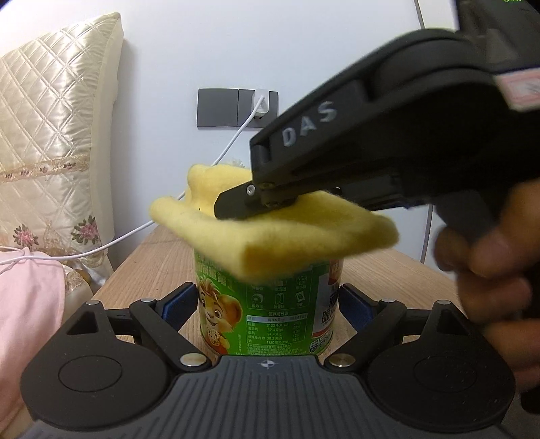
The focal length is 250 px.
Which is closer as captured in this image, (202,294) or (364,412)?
(364,412)

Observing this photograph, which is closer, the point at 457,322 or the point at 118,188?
the point at 457,322

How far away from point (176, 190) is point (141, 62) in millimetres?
313

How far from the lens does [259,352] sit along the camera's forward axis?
0.116 meters

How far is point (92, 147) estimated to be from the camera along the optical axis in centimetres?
36.5

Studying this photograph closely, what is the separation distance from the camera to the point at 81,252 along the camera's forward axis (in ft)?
1.238

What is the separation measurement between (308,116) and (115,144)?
0.540 metres

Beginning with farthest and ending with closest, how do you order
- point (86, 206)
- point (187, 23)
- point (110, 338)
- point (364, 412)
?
point (187, 23)
point (86, 206)
point (110, 338)
point (364, 412)

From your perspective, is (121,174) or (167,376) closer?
(167,376)

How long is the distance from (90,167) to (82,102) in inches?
4.97

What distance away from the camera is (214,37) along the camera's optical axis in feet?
1.463

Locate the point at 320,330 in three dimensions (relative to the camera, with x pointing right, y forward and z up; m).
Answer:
(0.027, 0.124, -0.055)

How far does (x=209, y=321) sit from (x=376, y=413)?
4.03 inches

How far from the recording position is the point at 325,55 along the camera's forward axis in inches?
19.73

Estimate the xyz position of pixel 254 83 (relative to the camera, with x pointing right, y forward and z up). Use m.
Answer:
(-0.032, 0.492, 0.311)

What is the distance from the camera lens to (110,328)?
69 millimetres

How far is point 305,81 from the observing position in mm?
510

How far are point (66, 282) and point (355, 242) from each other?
15.75 inches

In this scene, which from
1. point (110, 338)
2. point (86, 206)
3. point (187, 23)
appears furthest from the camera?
point (187, 23)

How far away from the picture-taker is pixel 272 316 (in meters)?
0.113

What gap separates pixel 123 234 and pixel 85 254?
0.134 m

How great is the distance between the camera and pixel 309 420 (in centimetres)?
4.0

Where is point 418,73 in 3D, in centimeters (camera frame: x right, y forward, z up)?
(3.4, 4.3, 3.5)
